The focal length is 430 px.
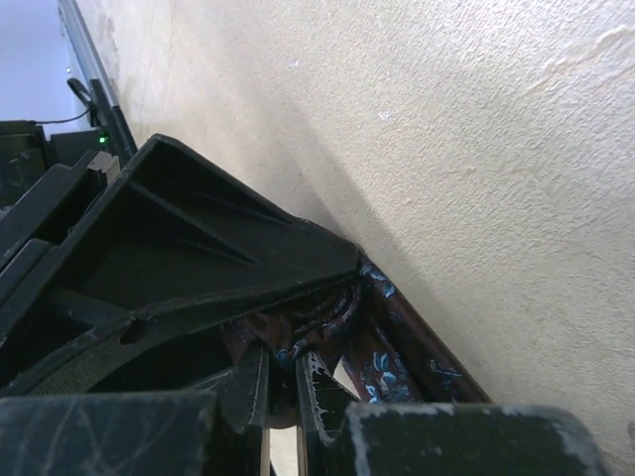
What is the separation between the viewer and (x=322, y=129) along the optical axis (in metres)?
0.164

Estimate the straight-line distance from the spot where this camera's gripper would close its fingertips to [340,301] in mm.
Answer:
25

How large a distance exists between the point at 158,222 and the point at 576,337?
11.5 centimetres

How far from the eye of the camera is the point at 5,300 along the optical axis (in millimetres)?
94

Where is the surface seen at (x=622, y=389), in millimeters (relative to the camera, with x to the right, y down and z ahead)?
(66, 33, 95)

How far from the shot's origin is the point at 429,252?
13.3 cm

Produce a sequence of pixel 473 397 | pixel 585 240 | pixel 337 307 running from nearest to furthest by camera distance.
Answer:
pixel 585 240, pixel 473 397, pixel 337 307

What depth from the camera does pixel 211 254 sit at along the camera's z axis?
133 millimetres

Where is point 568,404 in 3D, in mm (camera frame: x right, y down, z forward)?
(61, 40, 107)

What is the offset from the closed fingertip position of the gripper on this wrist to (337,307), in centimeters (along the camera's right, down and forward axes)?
(1.8, -1.4, 0.3)

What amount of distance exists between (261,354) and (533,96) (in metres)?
0.094

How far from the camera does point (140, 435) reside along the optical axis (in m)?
0.031

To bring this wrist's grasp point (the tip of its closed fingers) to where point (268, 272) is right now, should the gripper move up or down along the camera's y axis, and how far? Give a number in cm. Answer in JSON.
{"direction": "up", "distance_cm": 2.7}

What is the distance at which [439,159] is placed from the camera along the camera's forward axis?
12.2cm

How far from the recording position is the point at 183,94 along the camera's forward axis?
0.929ft

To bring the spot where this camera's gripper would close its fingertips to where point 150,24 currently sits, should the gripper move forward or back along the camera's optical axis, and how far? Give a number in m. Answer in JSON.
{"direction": "forward", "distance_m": 0.163}

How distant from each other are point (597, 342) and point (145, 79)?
364 mm

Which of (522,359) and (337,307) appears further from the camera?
(337,307)

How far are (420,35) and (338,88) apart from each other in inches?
1.52

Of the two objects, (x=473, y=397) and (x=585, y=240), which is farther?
(x=473, y=397)

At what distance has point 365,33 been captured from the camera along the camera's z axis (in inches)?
5.28

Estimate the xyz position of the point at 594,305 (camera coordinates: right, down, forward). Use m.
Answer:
(0.060, 0.015, 0.096)

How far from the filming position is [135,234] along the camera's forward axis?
12.8 centimetres

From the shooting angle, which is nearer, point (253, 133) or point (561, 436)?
point (561, 436)

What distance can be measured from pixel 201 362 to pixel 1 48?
2.300ft

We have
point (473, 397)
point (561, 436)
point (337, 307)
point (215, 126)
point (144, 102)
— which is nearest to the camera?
point (561, 436)

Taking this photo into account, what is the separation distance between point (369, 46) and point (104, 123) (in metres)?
0.449
